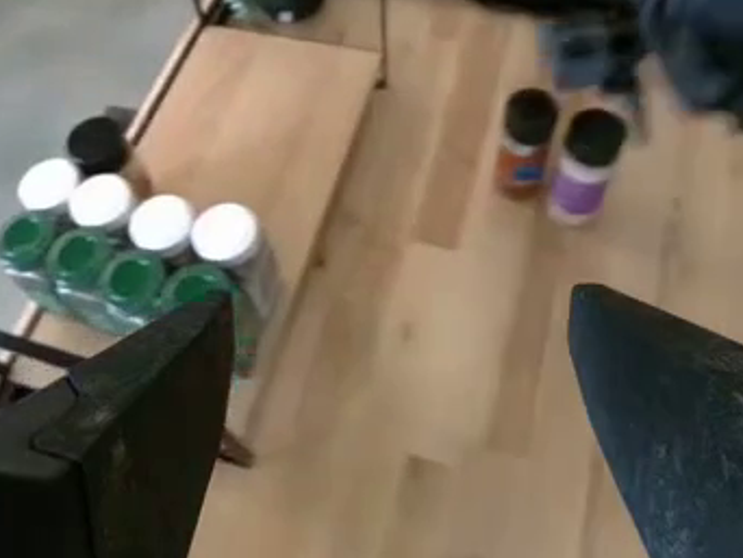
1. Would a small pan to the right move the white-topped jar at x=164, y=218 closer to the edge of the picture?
yes
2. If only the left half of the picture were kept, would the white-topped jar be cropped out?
no
